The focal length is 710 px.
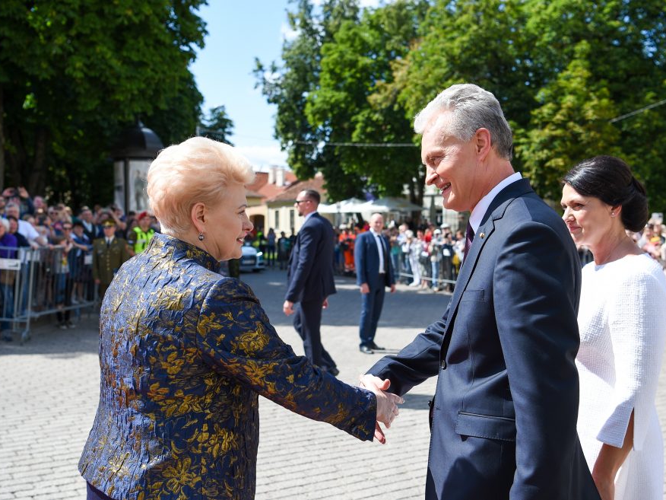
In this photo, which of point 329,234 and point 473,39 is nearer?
point 329,234

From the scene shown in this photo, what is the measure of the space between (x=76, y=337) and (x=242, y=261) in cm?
1797

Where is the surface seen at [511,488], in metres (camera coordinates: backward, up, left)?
(-1.99, -0.66, -0.50)

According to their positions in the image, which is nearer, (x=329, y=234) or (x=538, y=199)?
(x=538, y=199)

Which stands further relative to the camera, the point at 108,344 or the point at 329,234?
the point at 329,234

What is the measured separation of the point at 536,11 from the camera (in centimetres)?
2741

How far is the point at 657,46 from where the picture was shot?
27255mm

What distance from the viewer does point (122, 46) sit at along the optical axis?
1815 cm

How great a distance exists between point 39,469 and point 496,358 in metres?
4.25

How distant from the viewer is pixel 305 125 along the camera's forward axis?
43316 mm

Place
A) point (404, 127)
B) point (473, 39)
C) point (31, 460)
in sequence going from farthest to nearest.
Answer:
1. point (404, 127)
2. point (473, 39)
3. point (31, 460)

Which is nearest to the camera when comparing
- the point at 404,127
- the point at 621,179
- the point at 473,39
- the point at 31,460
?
the point at 621,179

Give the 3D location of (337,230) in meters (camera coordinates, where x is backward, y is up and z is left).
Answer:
(-33.44, 0.89, -0.23)

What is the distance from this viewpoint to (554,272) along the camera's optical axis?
2.01 m

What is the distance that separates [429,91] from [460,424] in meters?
26.9

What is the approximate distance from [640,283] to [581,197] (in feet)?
1.39

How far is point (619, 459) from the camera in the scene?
2.55 metres

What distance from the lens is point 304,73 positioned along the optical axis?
43566mm

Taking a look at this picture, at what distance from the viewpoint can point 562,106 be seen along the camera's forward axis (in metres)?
23.7

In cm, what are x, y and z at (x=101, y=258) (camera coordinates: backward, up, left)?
(-1282, -15, 415)

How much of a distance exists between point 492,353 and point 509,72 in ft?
87.4

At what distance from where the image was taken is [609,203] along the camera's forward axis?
2.79 m

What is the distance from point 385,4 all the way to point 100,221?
30079 mm
